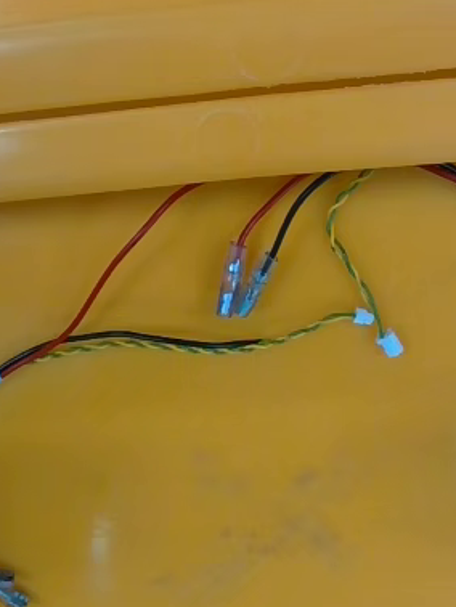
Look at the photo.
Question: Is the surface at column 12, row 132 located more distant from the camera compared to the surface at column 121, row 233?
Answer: No

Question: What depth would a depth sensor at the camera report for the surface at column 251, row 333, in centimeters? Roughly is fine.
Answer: Around 21 cm

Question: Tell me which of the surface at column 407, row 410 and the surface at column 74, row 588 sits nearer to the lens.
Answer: The surface at column 407, row 410

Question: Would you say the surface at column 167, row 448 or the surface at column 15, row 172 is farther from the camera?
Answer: The surface at column 167, row 448

